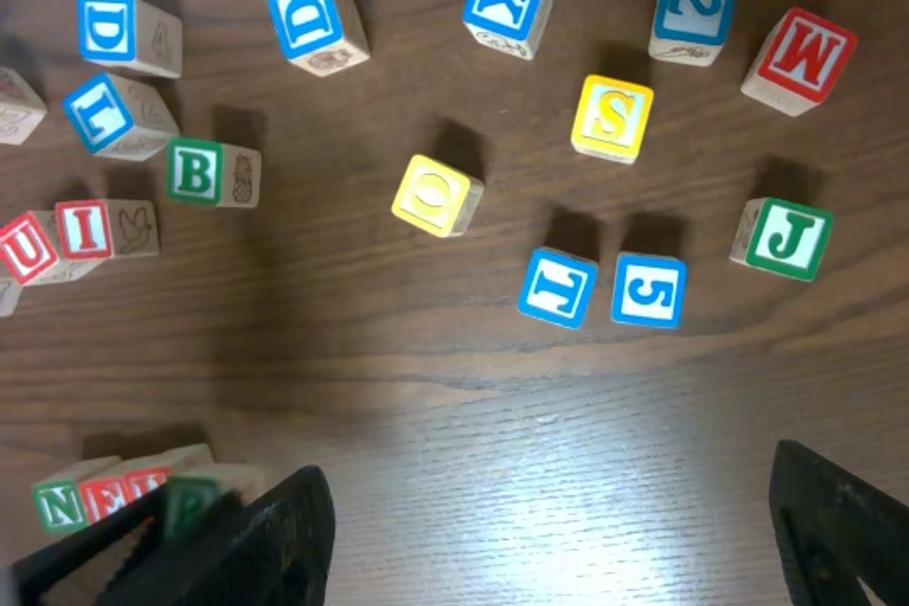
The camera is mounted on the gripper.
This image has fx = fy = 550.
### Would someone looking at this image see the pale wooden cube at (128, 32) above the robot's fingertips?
Yes

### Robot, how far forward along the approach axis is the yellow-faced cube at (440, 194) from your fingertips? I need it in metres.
0.174 m

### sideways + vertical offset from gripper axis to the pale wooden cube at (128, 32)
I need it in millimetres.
195 mm left, then 80 mm up

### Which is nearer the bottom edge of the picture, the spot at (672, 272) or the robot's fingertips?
The robot's fingertips

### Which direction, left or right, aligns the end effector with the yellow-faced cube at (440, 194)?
Left

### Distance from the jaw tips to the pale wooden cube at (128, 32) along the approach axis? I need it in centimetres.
21.5 cm

